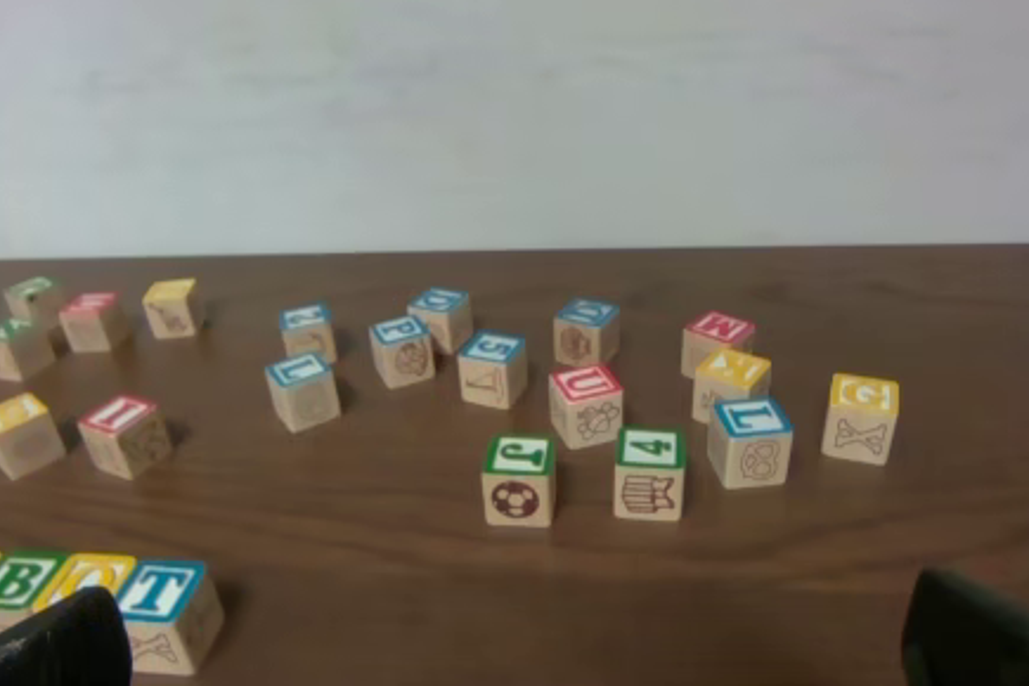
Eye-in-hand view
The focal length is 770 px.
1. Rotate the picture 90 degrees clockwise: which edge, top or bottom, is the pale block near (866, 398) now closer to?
bottom
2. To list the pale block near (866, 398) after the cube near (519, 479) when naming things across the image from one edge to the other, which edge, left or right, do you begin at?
left
